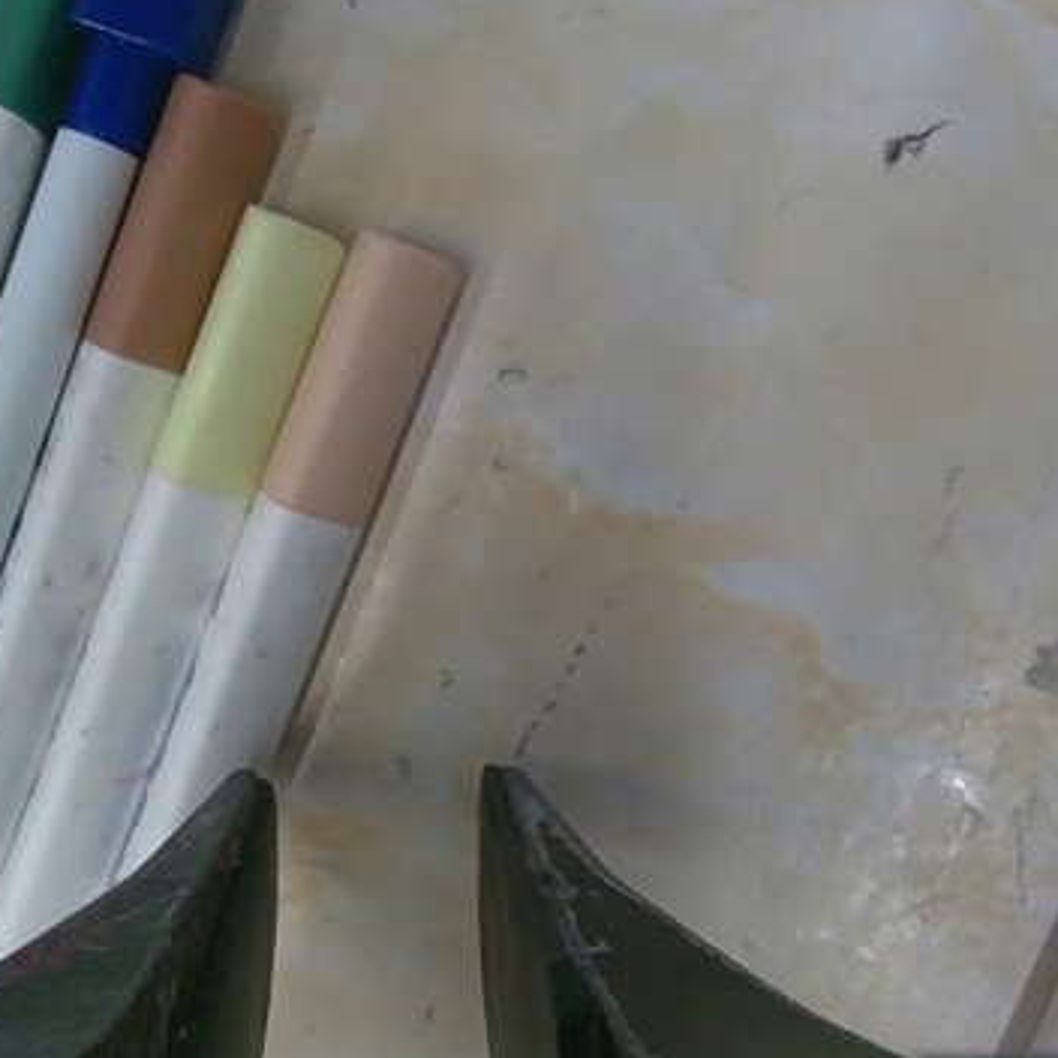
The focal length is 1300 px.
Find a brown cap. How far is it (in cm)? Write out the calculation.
Pixel: (202, 175)
Edge pixels: (134, 358), (235, 94)
Apparent size = sqrt((235 - 134)**2 + (358 - 94)**2) = 283 px
True size ~ 3.1 cm
Distance from the camera = focal length * true size / apparent size = 1300 * 3.1 / 283 = 14.2 cm
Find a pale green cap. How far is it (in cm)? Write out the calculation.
Pixel: (284, 262)
Edge pixels: (198, 489), (300, 222)
Apparent size = sqrt((300 - 198)**2 + (489 - 222)**2) = 286 px
True size ~ 3.2 cm
Distance from the camera = focal length * true size / apparent size = 1300 * 3.2 / 286 = 14.5 cm
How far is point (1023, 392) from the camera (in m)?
0.136
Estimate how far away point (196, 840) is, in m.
0.118
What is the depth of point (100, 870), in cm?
16.1
